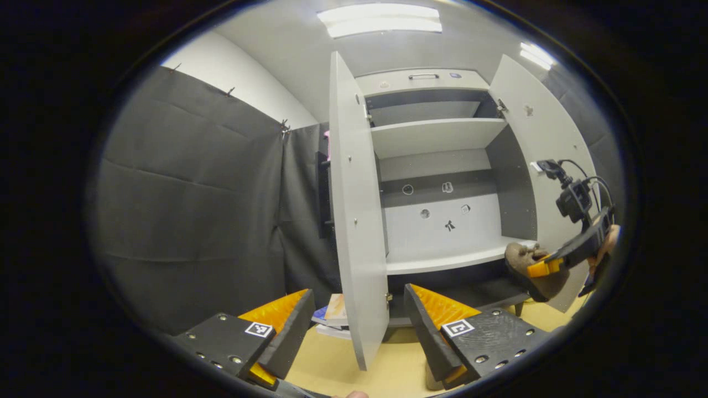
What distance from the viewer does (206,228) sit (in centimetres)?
63.9

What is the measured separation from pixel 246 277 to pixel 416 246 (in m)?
0.898

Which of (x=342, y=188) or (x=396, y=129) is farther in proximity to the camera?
(x=396, y=129)

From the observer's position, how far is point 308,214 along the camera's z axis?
45.03 inches

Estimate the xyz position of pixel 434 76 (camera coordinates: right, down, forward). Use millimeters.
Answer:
(304, -540, 457)

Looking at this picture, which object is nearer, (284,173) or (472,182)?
(472,182)

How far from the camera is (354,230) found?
0.232 m

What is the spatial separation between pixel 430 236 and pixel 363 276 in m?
0.515

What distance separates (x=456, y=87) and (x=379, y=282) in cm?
74.1

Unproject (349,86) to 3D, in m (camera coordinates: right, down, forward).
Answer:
(-0.012, -0.311, 0.338)

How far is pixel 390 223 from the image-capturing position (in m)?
0.711

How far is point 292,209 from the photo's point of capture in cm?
116.8

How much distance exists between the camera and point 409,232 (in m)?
0.684

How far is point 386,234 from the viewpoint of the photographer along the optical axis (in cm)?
69.5

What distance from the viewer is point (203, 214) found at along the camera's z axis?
638 mm

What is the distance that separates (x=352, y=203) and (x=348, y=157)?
77mm

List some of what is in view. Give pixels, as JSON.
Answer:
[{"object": "held shoe", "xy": [522, 261]}]

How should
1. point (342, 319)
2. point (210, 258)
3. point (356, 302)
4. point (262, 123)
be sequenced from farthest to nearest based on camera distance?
point (262, 123) > point (210, 258) > point (342, 319) > point (356, 302)
